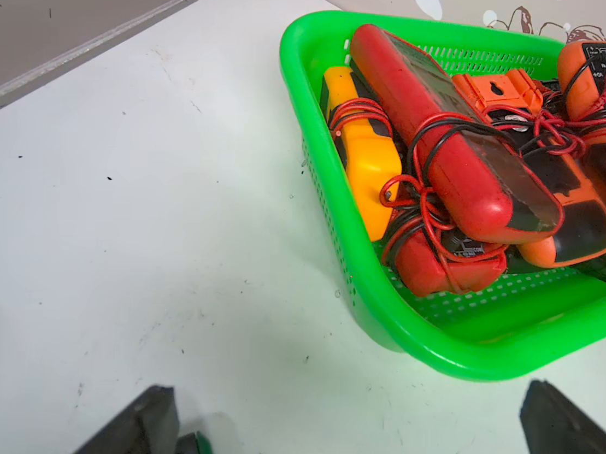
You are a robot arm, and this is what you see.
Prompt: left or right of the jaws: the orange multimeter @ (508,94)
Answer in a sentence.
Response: To reach the orange multimeter @ (508,94), the hand has to go right.

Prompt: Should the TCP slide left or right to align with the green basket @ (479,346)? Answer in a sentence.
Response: Relative to the end effector, the green basket @ (479,346) falls on the right.

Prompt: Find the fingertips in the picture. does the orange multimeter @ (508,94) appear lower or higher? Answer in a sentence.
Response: In the picture, the orange multimeter @ (508,94) appears higher than the fingertips.

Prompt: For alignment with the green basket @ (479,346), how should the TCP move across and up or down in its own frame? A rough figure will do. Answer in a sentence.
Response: Aligning the claw with the green basket @ (479,346) in the tool frame takes 2 inches to the right and 2 inches down.

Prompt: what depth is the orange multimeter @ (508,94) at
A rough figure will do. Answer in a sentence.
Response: In camera coordinates, the orange multimeter @ (508,94) has a depth of 13 inches.

